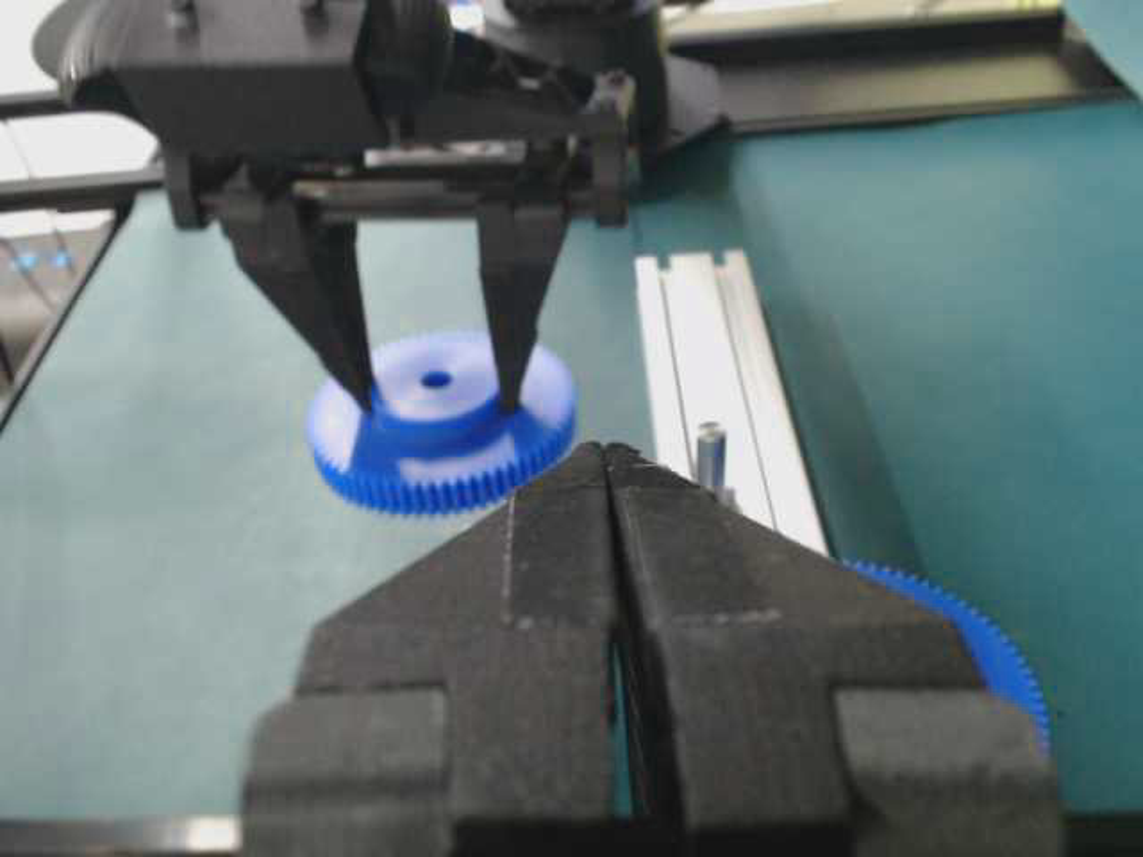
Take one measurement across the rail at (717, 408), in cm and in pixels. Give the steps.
Actual size: about 7.5 cm
Opposite edges: (652, 427), (783, 390)
Size in pixels = sqrt((783 - 652)^2 + (427 - 390)^2) = 136 px
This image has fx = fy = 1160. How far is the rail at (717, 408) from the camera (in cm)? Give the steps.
Depth = focal length * actual size / size in pixels = 1160 * 7.5 / 136 = 64.0 cm
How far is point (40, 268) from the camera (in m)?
1.635
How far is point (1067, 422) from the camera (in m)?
0.625
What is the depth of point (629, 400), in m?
0.678
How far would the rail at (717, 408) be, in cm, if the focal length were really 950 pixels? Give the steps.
Depth = focal length * actual size / size in pixels = 950 * 7.5 / 136 = 52.4 cm
